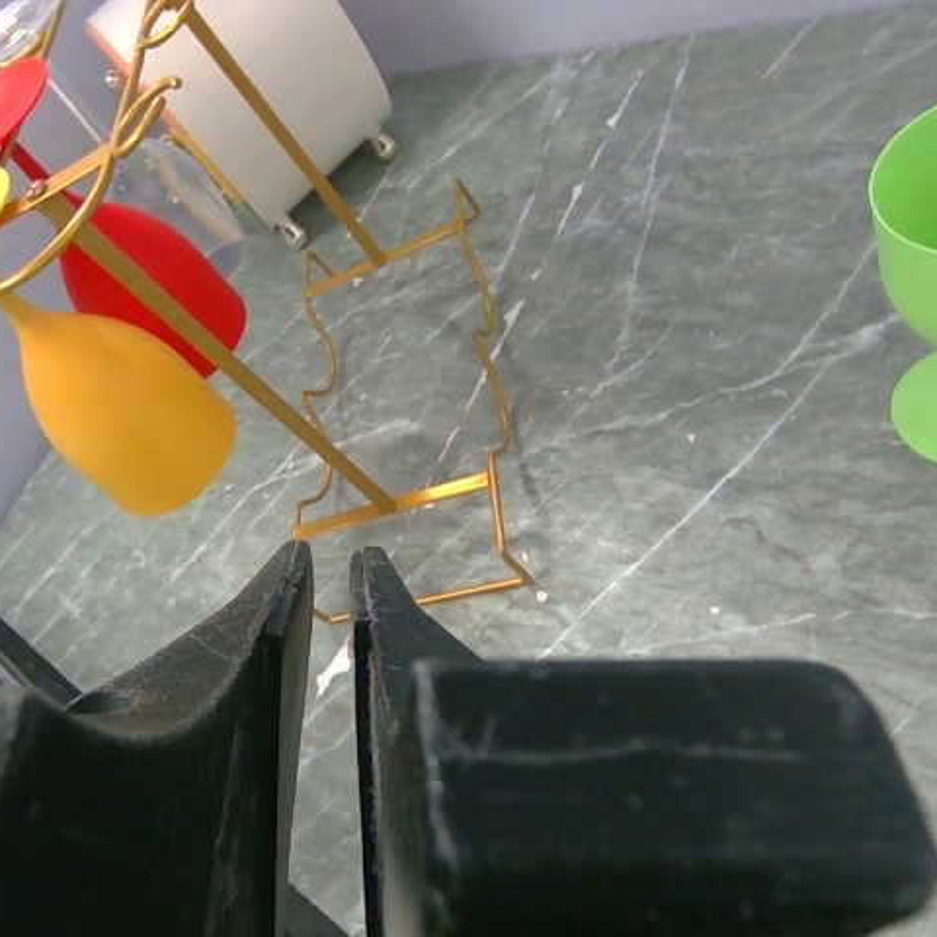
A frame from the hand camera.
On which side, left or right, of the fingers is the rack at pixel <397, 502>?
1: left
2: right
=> 2
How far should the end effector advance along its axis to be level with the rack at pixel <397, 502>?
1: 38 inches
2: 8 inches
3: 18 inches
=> 2
